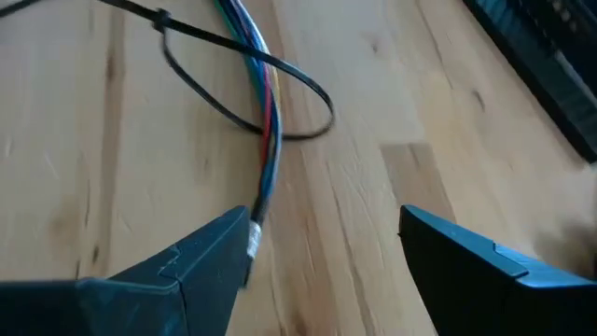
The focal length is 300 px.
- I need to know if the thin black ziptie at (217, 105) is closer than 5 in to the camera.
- Nope
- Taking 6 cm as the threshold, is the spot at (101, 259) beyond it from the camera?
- Yep
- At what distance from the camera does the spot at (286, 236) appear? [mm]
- The estimated depth of the spot at (286, 236) from the camera is 174 mm.
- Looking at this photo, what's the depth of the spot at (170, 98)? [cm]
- From where the picture was taken, the spot at (170, 98) is about 18.8 cm away.
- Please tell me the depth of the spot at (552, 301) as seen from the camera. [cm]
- The spot at (552, 301) is at a depth of 4.9 cm.
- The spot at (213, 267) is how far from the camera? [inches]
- The camera is separated from the spot at (213, 267) by 2.7 in.
